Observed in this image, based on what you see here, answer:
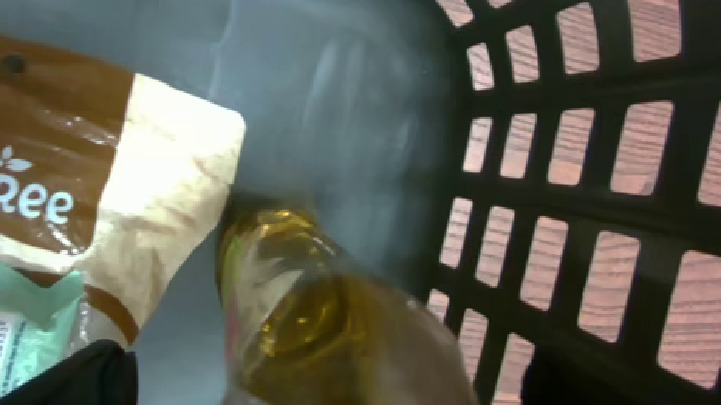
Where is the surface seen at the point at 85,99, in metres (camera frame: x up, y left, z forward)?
(0.032, 0.085, 0.148)

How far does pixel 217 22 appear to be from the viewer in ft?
0.590

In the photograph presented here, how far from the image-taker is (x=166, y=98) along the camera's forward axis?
167mm

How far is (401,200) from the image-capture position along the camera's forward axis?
0.207 m

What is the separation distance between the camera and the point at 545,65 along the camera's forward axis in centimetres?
15.6

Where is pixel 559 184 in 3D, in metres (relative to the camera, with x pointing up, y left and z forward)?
(0.005, -0.057, 0.149)

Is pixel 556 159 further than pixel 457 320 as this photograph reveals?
No

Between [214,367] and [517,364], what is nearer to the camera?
[517,364]

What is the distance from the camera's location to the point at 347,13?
191mm

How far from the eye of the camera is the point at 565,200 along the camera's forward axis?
14.6 centimetres

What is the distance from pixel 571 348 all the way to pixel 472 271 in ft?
0.157

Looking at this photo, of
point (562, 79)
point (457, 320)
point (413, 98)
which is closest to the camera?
point (562, 79)

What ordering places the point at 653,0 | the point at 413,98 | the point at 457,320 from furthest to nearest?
the point at 413,98 > the point at 457,320 > the point at 653,0

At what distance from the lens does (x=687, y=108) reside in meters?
0.117

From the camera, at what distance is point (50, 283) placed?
0.454 feet

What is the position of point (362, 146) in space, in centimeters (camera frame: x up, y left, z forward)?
(2.3, -0.1, 20.1)

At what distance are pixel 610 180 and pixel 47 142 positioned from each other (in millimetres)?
155

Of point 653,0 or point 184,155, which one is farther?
point 184,155

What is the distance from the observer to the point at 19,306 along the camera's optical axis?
0.426 feet

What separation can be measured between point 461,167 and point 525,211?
41 millimetres

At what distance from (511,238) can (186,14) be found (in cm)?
13.7

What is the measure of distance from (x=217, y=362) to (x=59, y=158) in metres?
0.099

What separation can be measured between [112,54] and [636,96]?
0.164 meters
